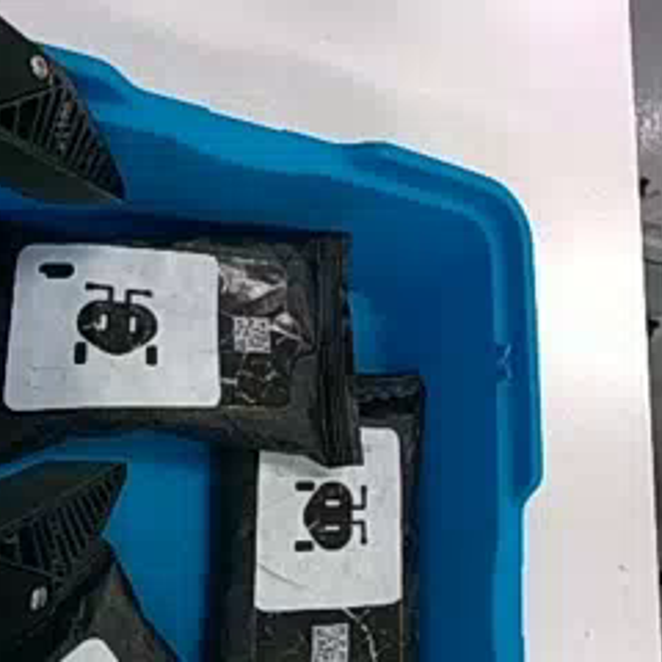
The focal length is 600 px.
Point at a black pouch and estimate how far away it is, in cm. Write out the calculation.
Position in the image: (318, 602)
Opposite edges: (224, 516), (411, 520)
Apparent size = √((411 - 224)² + (520 - 516)²) = 187 px
True size ≈ 7.3 cm
Distance from the camera = focal length · true size / apparent size = 600 · 7.3 / 187 = 23.4 cm
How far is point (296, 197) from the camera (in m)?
0.217
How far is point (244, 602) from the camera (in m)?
0.215
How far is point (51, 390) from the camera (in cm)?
18.5
